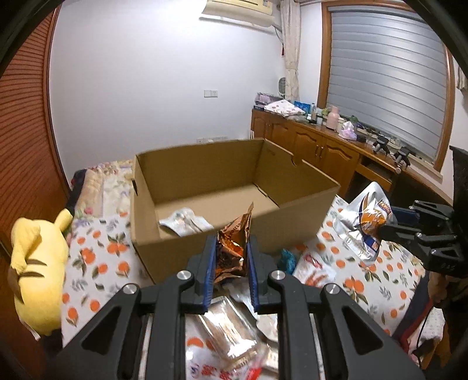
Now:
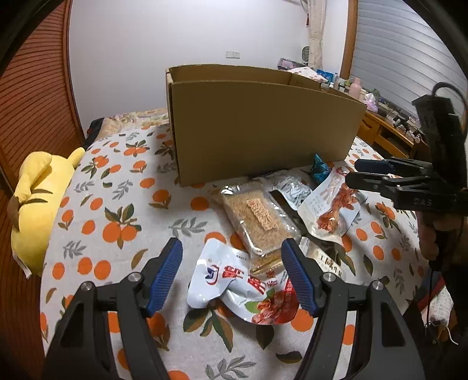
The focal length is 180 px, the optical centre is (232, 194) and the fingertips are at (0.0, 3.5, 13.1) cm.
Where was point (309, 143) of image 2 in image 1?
[278, 235]
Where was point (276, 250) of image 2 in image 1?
[241, 354]
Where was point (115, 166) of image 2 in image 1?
[102, 265]
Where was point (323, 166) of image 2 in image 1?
[290, 261]
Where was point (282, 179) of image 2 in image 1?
[247, 287]
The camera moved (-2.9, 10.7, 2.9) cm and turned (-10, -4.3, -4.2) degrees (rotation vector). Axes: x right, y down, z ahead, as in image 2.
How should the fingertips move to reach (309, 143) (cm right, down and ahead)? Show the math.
Same point in image 1: (278, 235)
Lens distortion: too large to triangulate
Depth by eye ~ 23.3 cm
Right of the camera ~ 11.0 cm
Down from the camera ~ -7.2 cm
Offset = (right, down, depth) - fingertips = (11.0, -7.2, 23.3) - (0.0, 3.5, 13.1) = (11.0, -10.7, 10.2) cm
Would the fingertips close on that exact spot? no
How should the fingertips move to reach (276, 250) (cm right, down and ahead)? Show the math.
Same point in image 1: (241, 354)
Lens distortion: too large to triangulate
Depth by eye ~ 14.0 cm
Right of the camera ~ 3.6 cm
Down from the camera ~ 4.6 cm
Offset = (right, down, depth) - fingertips = (3.6, 4.6, 14.0) - (0.0, 3.5, 13.1) = (3.6, 1.1, 0.9) cm
Would the fingertips close on that exact spot? maybe
